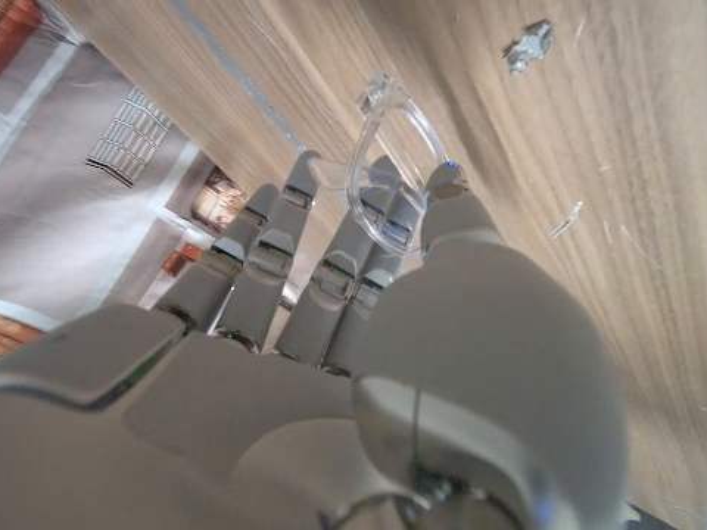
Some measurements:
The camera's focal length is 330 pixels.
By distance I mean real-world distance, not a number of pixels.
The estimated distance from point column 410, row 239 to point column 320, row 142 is 184 mm.
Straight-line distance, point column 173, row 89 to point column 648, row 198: 430 mm.
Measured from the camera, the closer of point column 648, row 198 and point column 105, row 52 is point column 648, row 198.
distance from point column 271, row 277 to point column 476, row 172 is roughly 160 mm
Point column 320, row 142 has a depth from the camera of 285 mm.
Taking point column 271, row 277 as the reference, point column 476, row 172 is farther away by 105 mm.
